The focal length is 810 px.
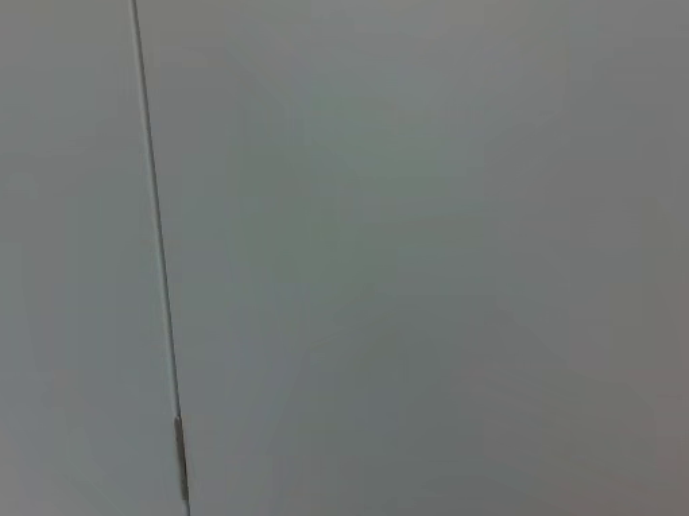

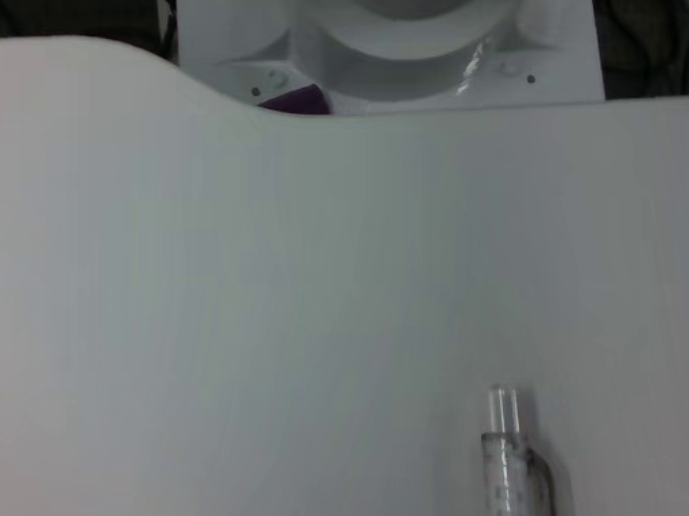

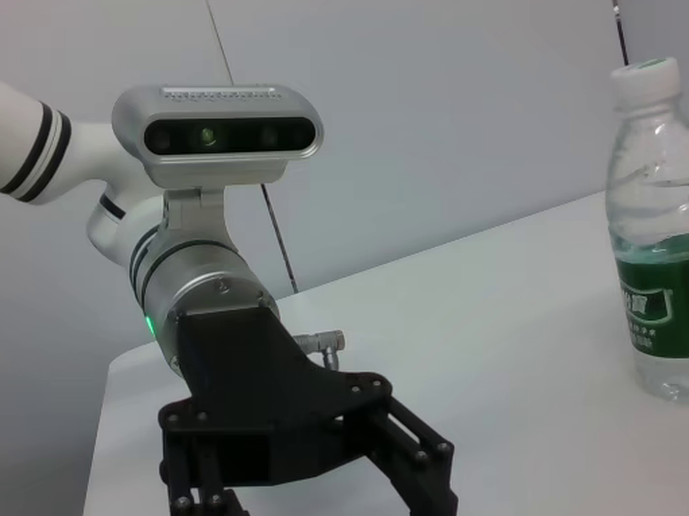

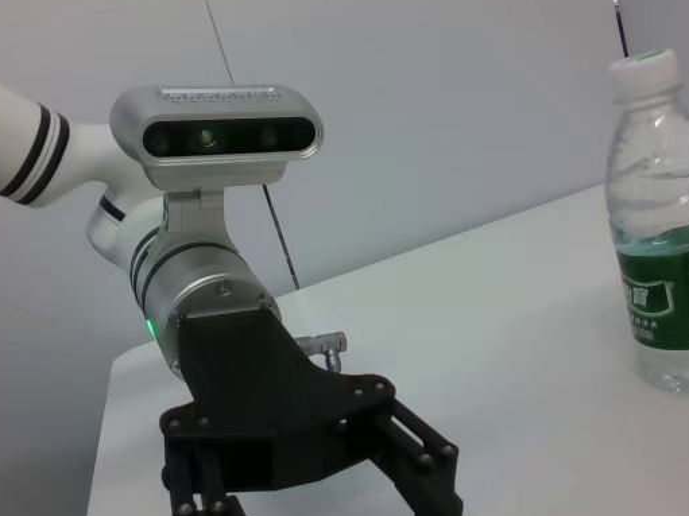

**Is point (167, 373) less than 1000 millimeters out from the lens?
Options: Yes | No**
Yes

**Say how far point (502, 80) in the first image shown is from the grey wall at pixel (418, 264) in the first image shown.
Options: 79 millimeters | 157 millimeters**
79 millimeters

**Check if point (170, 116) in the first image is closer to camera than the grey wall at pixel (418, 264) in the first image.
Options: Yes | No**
No

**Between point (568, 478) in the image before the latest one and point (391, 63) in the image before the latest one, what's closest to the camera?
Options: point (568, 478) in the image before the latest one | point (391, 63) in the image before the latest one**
point (568, 478) in the image before the latest one

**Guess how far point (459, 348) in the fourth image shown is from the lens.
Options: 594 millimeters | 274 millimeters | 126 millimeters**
594 millimeters

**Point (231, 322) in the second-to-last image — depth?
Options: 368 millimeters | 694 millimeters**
368 millimeters

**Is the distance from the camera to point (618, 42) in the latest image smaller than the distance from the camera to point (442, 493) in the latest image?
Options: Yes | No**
No

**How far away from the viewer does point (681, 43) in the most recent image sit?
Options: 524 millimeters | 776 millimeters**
776 millimeters

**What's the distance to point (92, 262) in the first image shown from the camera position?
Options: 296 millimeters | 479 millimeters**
479 millimeters

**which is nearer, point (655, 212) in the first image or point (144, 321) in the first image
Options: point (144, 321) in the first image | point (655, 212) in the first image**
point (655, 212) in the first image

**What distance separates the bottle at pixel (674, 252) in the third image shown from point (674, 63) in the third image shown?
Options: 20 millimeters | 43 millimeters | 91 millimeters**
91 millimeters

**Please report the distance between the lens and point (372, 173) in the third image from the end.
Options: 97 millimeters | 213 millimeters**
213 millimeters

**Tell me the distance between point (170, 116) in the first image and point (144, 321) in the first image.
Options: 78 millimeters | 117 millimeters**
117 millimeters

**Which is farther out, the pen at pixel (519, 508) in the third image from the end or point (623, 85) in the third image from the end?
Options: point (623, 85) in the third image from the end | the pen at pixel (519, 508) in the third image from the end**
point (623, 85) in the third image from the end

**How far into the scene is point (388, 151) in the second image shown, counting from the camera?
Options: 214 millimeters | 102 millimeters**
214 millimeters

